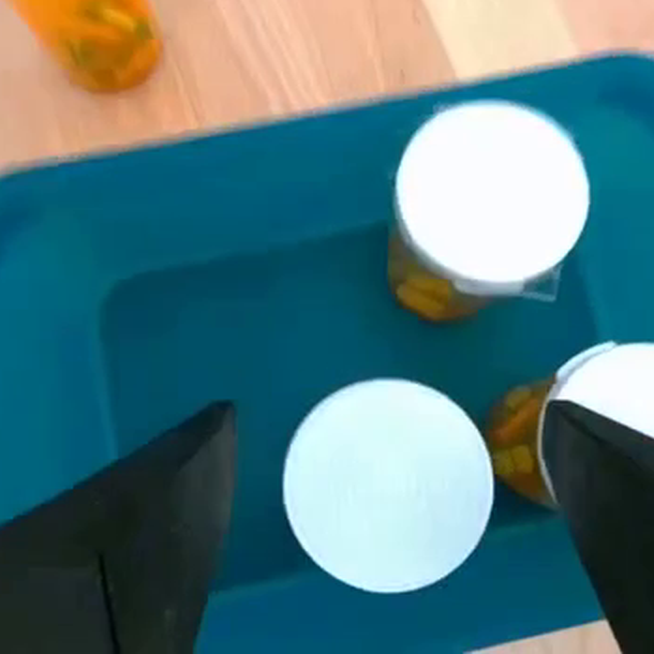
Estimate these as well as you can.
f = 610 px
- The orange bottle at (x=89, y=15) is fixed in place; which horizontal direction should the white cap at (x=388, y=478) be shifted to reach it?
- left
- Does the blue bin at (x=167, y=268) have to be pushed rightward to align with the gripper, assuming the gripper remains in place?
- yes
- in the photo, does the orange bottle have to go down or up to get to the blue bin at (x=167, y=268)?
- down
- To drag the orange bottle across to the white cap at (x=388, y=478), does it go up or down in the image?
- down
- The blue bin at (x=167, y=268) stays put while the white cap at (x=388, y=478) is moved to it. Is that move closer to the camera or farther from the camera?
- farther
